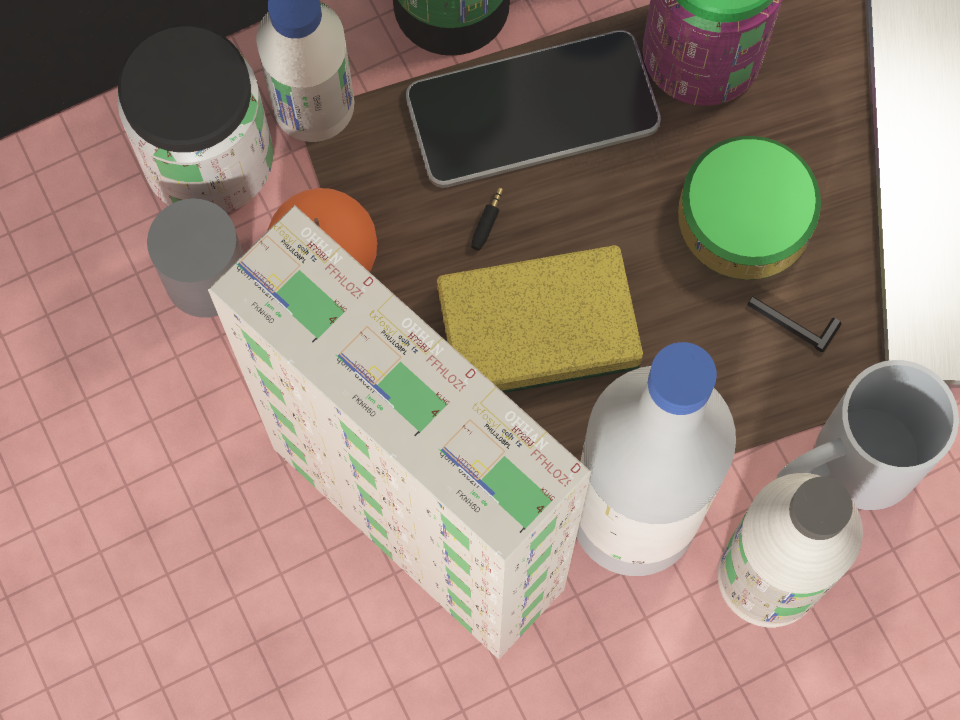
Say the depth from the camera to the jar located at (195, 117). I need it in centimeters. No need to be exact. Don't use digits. One hundred fourteen centimetres
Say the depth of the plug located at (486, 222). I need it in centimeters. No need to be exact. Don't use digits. One hundred twenty-three centimetres
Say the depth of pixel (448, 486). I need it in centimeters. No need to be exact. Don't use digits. Eighty-eight centimetres
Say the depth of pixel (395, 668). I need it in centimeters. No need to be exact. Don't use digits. One hundred sixteen centimetres
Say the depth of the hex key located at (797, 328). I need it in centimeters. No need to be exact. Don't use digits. One hundred twenty-two centimetres
